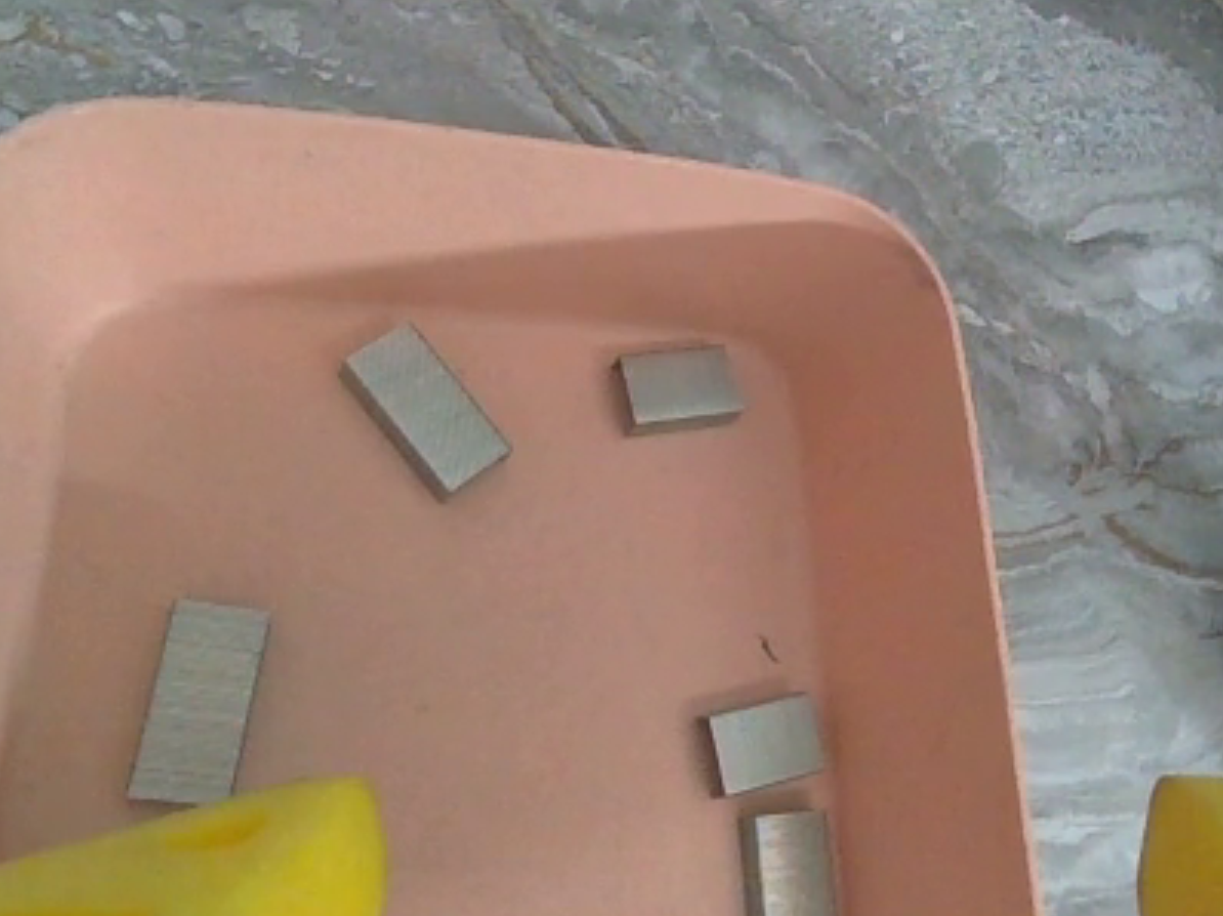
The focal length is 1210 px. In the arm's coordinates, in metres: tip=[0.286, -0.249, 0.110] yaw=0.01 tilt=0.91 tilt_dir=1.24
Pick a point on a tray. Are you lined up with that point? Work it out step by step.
Tray: at (954, 394)
Going straight down, the gripper lands at: (509, 868)
Error right in the picture ≈ 0.051 m
Error up in the picture ≈ 0.064 m
Picture right, in the arm's axes = (cos(yaw), sin(yaw)) = (cos(0.01), sin(0.01)) = (1.000, 0.010)
Picture up, in the arm's axes = (-sin(yaw), cos(yaw)) = (-0.010, 1.000)
Move = error right * picture right + error up * picture up = 0.051 * (1.000, 0.010) + 0.064 * (-0.010, 1.000) = (0.050, 0.065) m
Goal = tip + move = (0.286, -0.249) + (0.050, 0.065) = (0.336, -0.184) m
Distance to move = sqrt(0.050^2 + 0.065^2) = 0.082 m
Lined up (within 0.02 m)? 0.082 >= 0.02, so no
